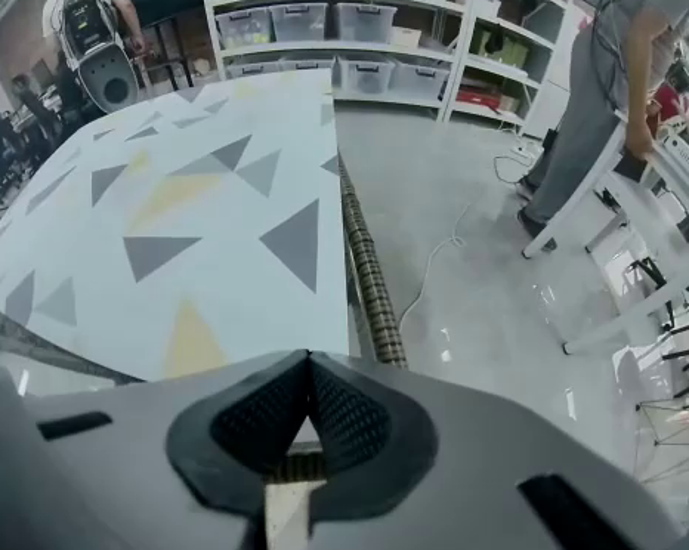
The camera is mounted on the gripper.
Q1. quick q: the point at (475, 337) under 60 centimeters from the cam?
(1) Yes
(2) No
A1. (2) No

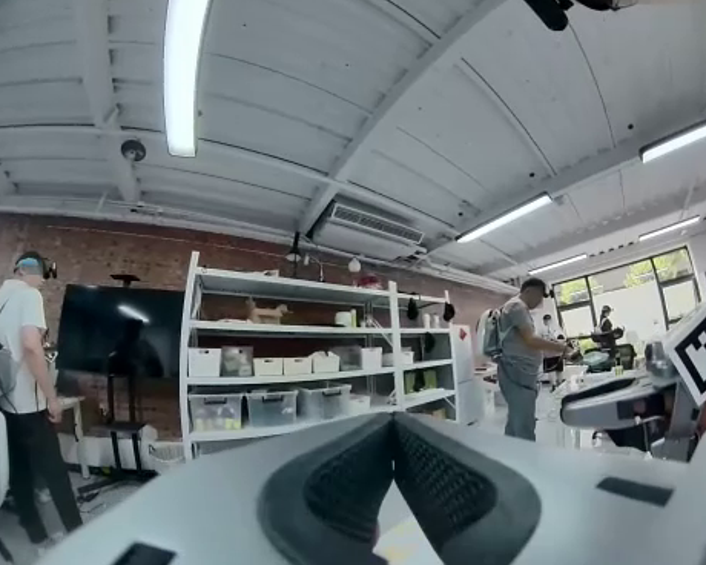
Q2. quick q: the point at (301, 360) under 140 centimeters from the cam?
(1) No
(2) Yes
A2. (1) No

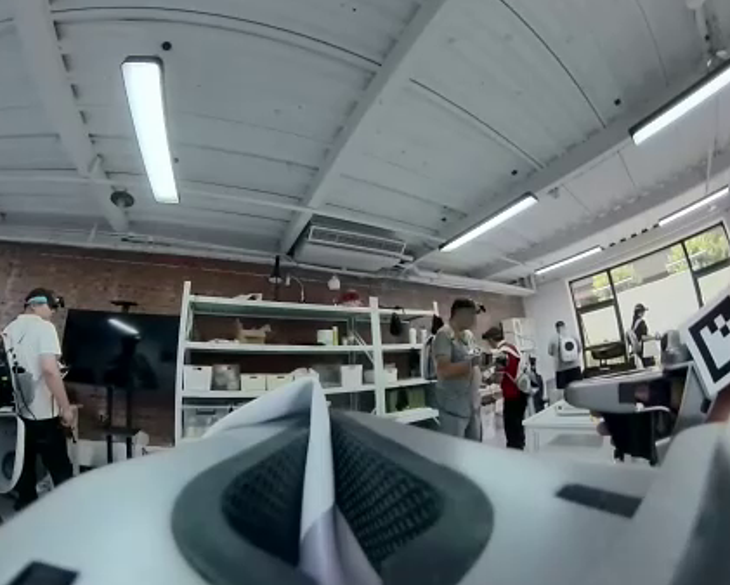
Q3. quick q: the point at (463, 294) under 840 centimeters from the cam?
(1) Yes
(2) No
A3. (1) Yes

